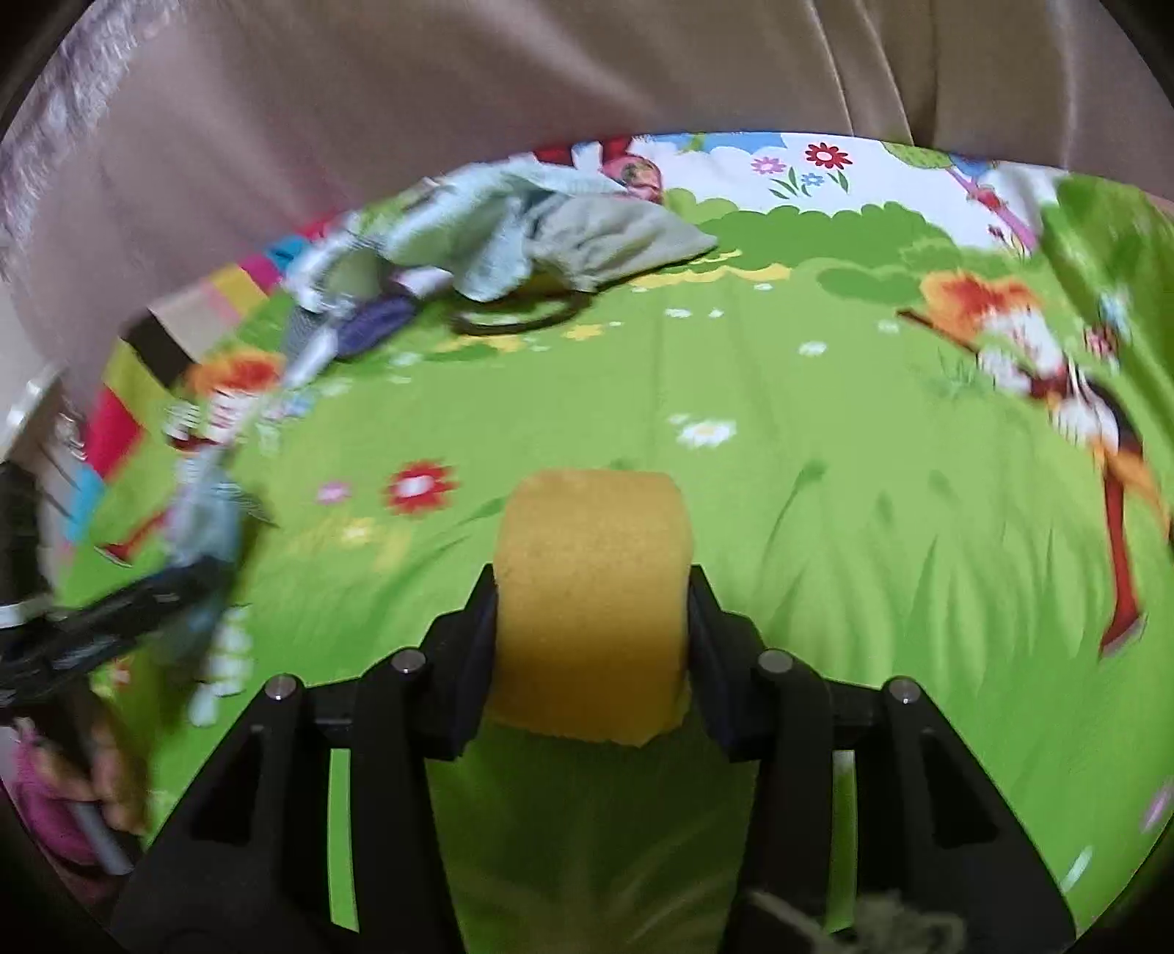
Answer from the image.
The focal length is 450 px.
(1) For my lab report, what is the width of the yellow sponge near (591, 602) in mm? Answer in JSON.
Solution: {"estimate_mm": 42}
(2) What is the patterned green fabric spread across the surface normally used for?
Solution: Such a fabric is normally used to cover a surface such as a bed.
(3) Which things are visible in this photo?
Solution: The photo shows a yellow block held in a black gripper, a colourful patterned sheet, a pile of fabric items, a brown satin-like cloth, and part of a hand with another black device at the left.
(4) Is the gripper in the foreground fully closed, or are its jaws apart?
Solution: Its jaws are apart, gripping an object.
